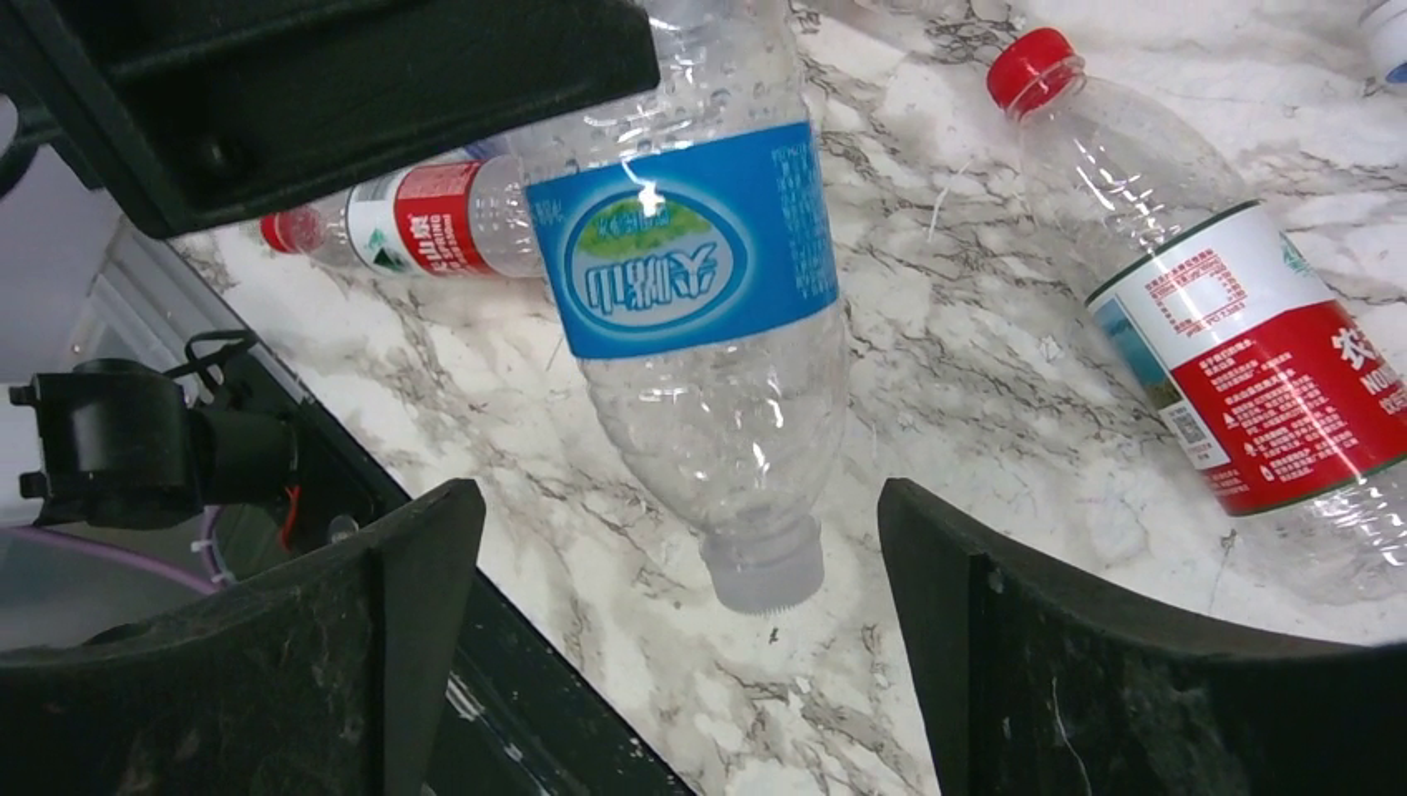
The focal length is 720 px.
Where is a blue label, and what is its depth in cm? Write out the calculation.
Location: (681, 232)
Edges: (550, 278), (827, 217)
Size in pixels = √((827 − 550)² + (278 − 217)²) = 284 px
Physical size ≈ 5.8 cm
Depth = focal length × physical size / size in pixels = 720 × 5.8 / 284 = 14.7 cm
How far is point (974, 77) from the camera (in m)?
0.326
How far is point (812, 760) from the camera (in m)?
0.340
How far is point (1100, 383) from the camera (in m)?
0.298
